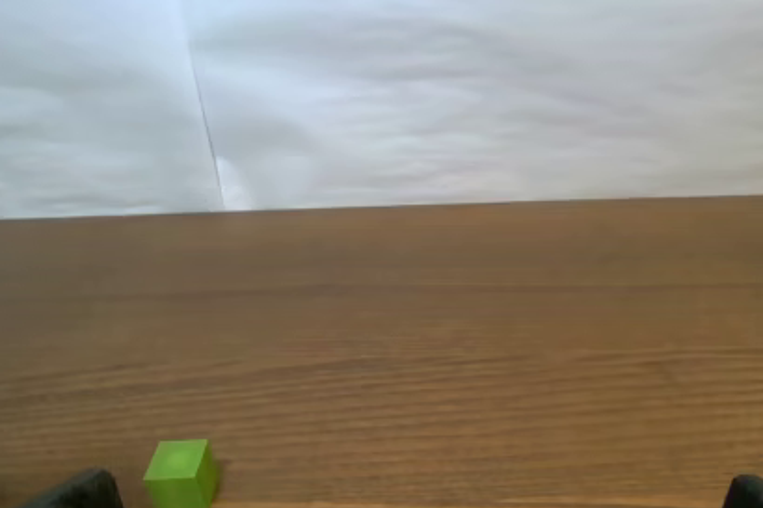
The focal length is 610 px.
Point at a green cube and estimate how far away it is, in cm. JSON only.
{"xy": [183, 469], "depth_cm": 30.9}
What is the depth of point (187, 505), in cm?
31.4
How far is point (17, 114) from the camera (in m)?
0.602
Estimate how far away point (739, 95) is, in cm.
56.9
